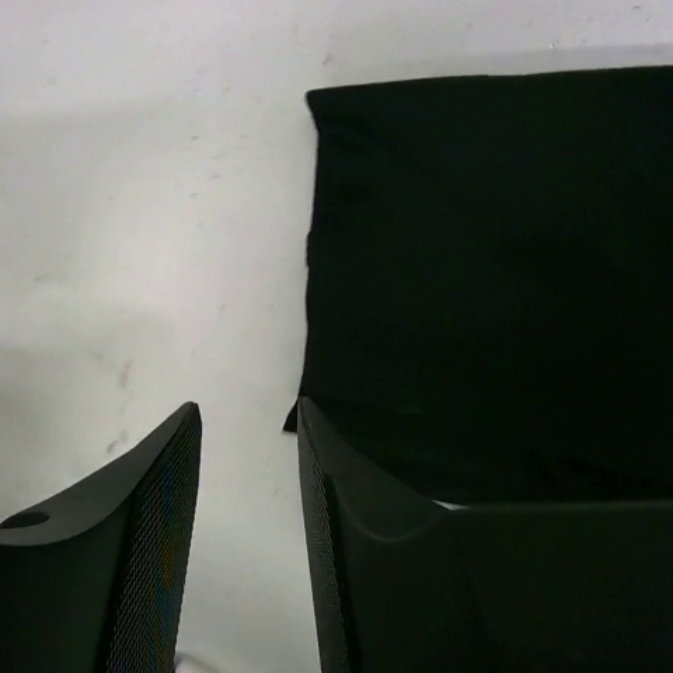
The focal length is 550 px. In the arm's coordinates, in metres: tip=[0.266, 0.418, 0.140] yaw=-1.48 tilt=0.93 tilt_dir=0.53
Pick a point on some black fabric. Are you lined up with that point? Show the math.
Black fabric: at (511, 239)
Where the gripper would land if lowered straight down: (385, 369)
Offset right in the picture ≈ 0.053 m
Offset up in the picture ≈ 0.053 m
Picture right, in the arm's axes = (cos(yaw), sin(yaw)) = (cos(-1.48), sin(-1.48)) = (0.091, -0.996)
Picture up, in the arm's axes = (-sin(yaw), cos(yaw)) = (0.996, 0.091)
Move = offset right · picture right + offset up · picture up = 0.053 · (0.091, -0.996) + 0.053 · (0.996, 0.091) = (0.058, -0.048) m
Goal = tip + move = (0.266, 0.418) + (0.058, -0.048) = (0.324, 0.370) m
Length of the move = √(0.058² + (-0.048)²) = 0.075 m
Lined up (within 0.02 m)? 0.075 ≥ 0.02, so no
